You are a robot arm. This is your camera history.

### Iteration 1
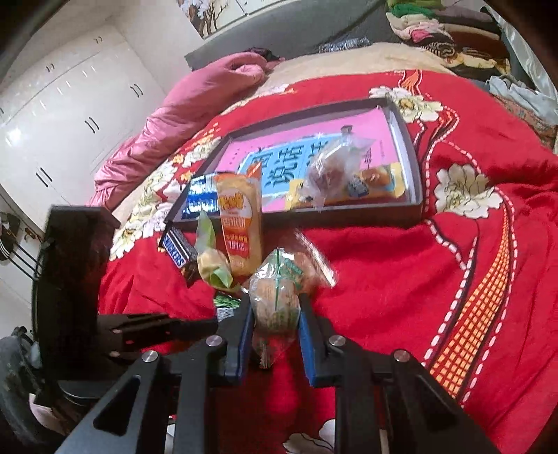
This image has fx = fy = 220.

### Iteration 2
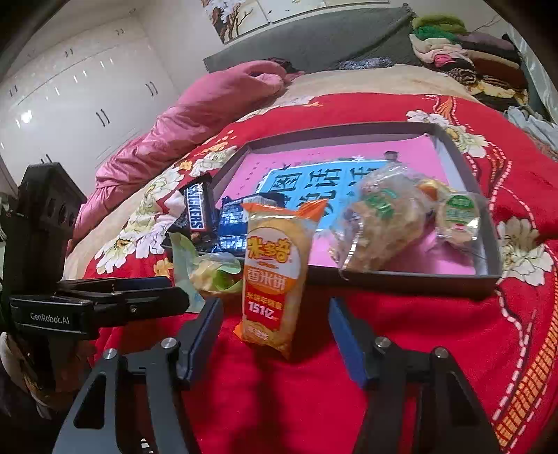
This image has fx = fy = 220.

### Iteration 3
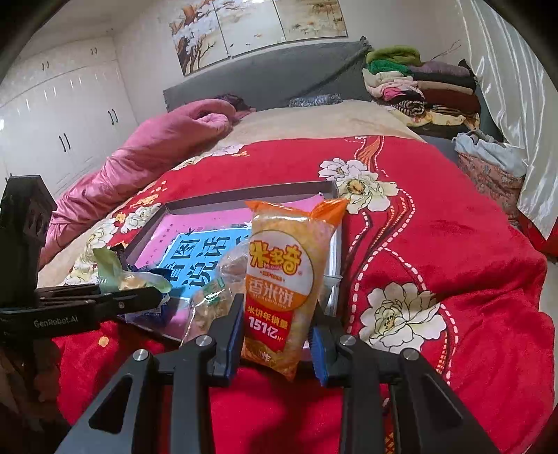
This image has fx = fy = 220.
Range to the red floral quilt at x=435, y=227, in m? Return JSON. {"value_m": 0.181}
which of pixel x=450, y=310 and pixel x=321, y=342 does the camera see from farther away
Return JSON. {"value": "pixel x=450, y=310"}
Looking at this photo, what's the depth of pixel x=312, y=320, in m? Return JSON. {"value_m": 0.093}
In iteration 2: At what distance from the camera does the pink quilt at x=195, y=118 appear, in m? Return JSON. {"value_m": 0.639}
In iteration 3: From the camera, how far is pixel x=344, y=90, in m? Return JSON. {"value_m": 1.435}
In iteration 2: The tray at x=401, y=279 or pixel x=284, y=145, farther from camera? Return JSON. {"value": "pixel x=284, y=145"}
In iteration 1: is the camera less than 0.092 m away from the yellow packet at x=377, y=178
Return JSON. {"value": false}
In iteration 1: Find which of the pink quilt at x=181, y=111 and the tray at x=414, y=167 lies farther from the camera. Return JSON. {"value": "pink quilt"}
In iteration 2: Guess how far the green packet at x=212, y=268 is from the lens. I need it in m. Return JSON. {"value_m": 0.152}
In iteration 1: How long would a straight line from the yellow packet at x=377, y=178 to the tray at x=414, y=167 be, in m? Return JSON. {"value_m": 0.038}
